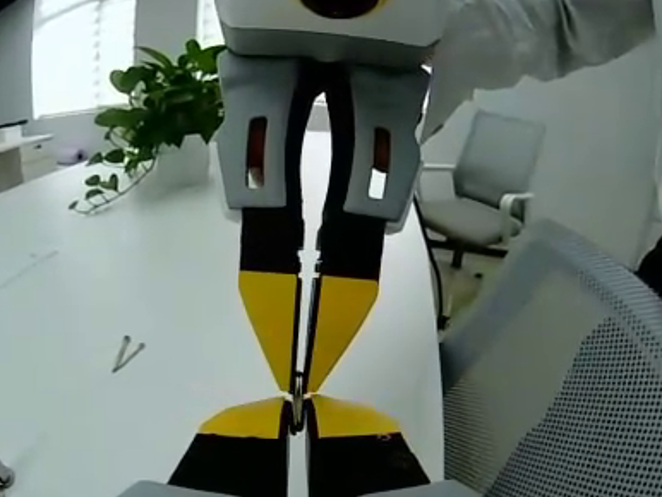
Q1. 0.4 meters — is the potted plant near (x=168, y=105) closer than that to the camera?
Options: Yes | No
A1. No

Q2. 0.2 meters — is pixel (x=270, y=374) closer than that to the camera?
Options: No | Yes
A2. No

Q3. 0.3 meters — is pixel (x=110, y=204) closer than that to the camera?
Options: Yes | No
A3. No

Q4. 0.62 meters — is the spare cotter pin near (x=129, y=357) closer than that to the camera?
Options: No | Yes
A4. Yes

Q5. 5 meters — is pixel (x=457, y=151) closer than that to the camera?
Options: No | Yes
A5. Yes

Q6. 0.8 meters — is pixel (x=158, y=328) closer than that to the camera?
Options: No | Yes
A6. Yes

